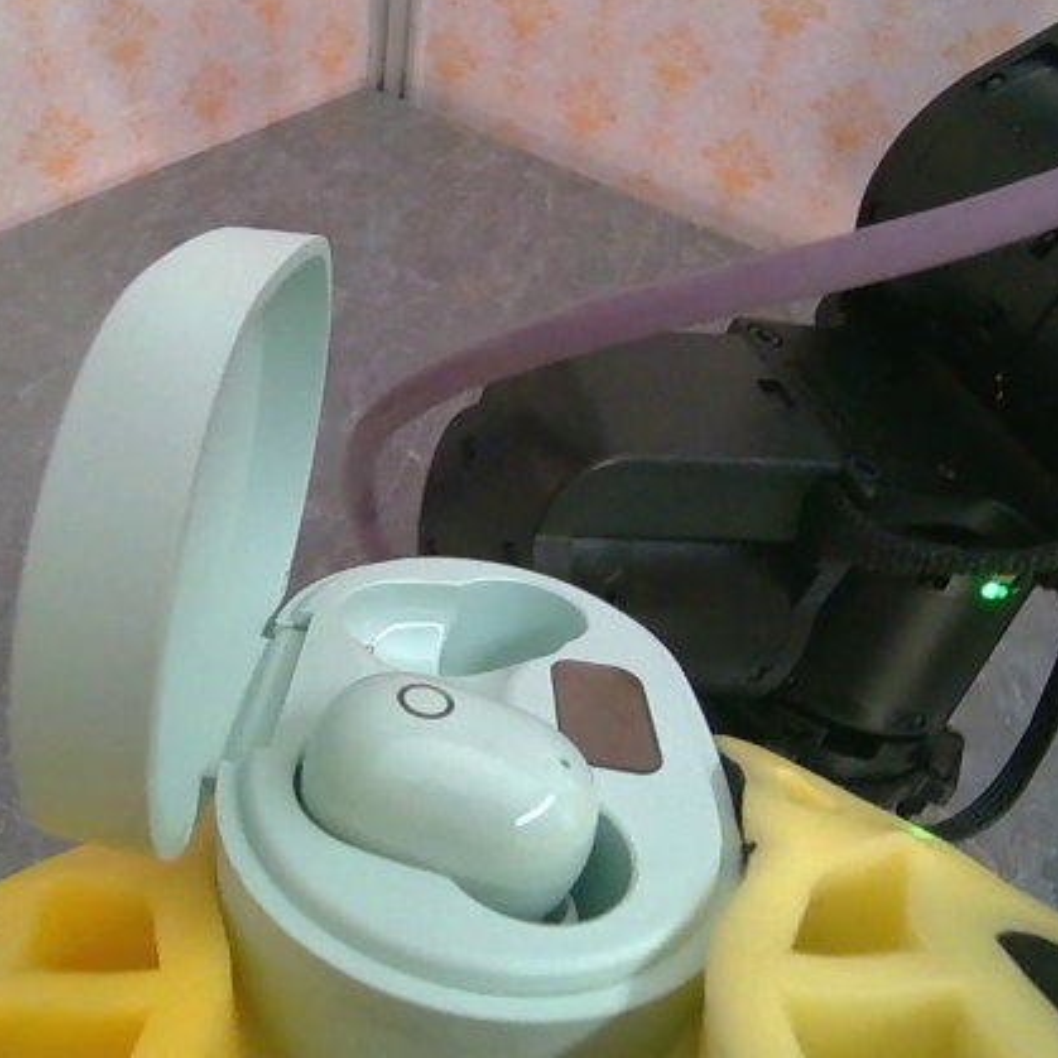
Looking through the camera, the earbud is about 7 cm away.
Measured along its longest side, the earbud is about 2 cm.
